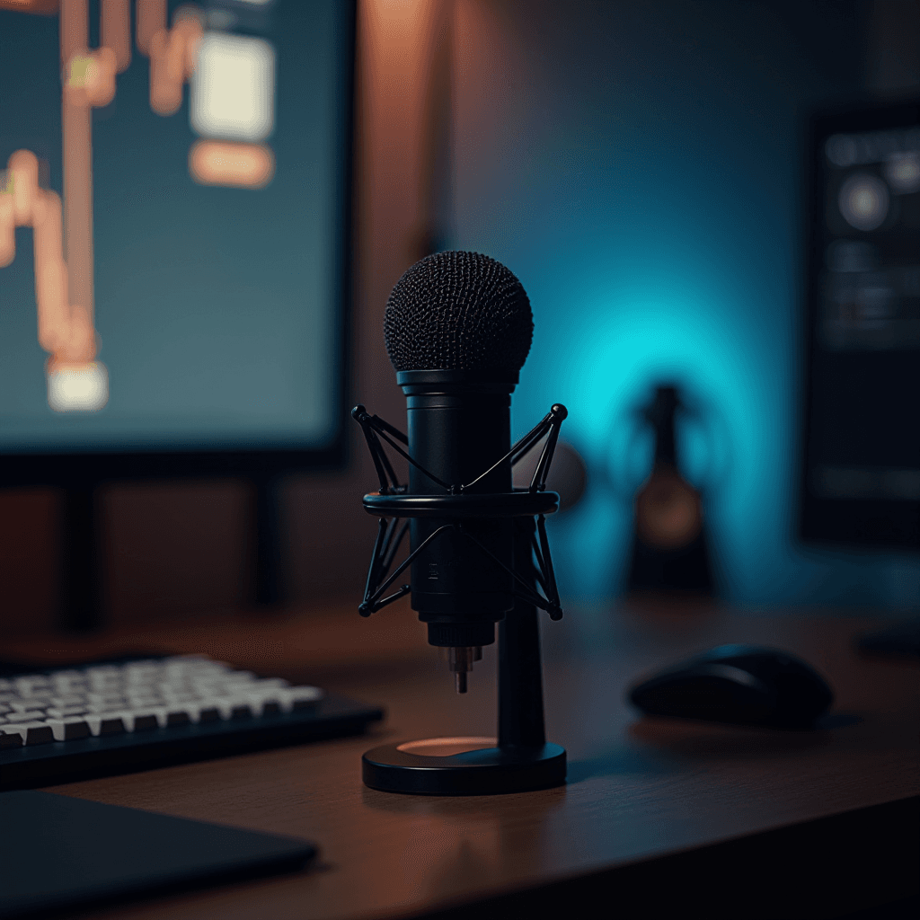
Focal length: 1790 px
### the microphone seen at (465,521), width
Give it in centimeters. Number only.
8.5

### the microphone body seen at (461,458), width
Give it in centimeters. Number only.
4.6

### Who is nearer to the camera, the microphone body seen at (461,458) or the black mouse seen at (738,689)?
microphone body

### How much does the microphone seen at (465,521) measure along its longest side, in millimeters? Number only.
253

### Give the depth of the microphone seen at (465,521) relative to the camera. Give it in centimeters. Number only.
83.3

